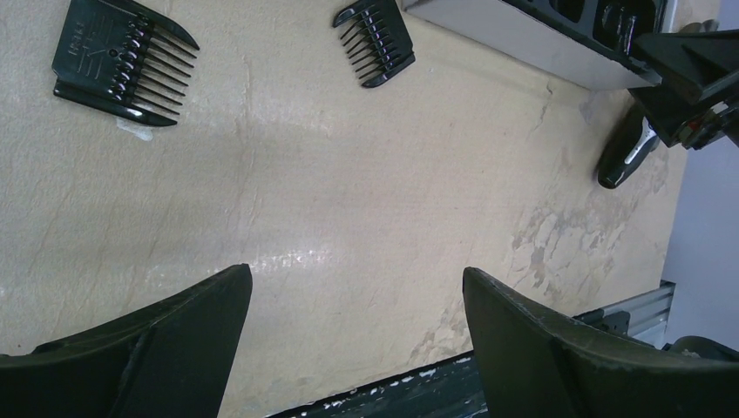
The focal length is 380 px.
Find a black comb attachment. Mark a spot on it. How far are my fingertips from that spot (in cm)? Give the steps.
Where the fingertips would meet: at (355, 273), depth: about 14.8 cm
Black comb attachment: at (376, 38), depth: about 22.8 cm
Forward = object depth - fingertip depth = 22.8 - 14.8 = 8.0 cm
Right of the fingertips: about 0.8 cm
Down from the fingertips: about -13.1 cm
Distance = sqrt(forward^2 + right^2 + down^2) = sqrt(8.0^2 + 0.8^2 + (-13.1)^2) = 15.4 cm
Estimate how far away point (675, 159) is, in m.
0.585
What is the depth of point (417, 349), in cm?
31.5
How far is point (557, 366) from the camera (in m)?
0.073
